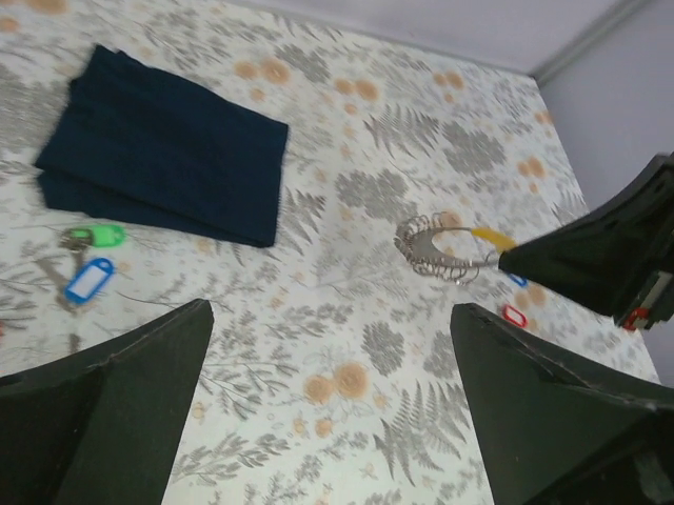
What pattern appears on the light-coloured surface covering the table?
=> A botanical print of leaves and flowers
Which way should I jog the tool to line it up with the keys @ (88, 280), left or right?
=> Left, as far as I can tell.
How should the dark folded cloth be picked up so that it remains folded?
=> Grip all of its layers together and lift it gently.
how far ahead of the gripper tips is the keys @ (88, 280) along its axis
=> 0.136 metres forward.
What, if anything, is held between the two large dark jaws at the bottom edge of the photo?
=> Nothing
